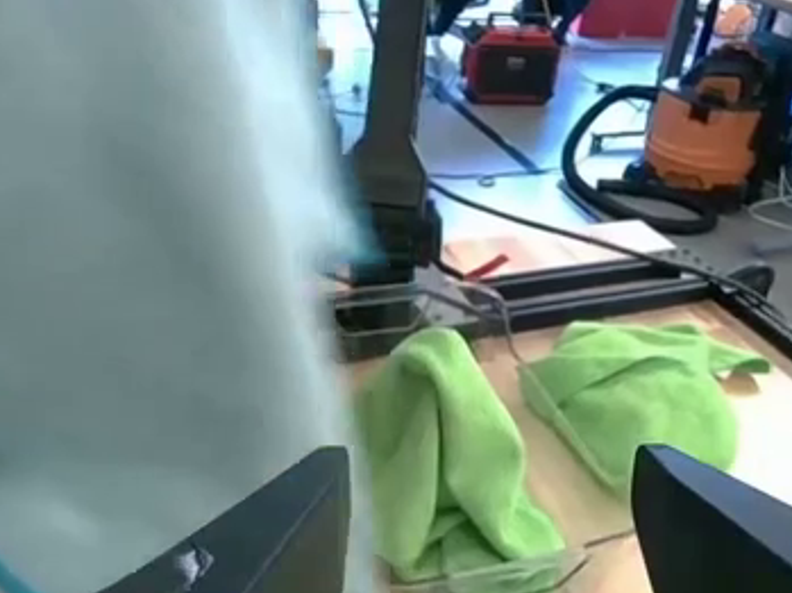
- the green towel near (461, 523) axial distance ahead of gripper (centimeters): 29.1
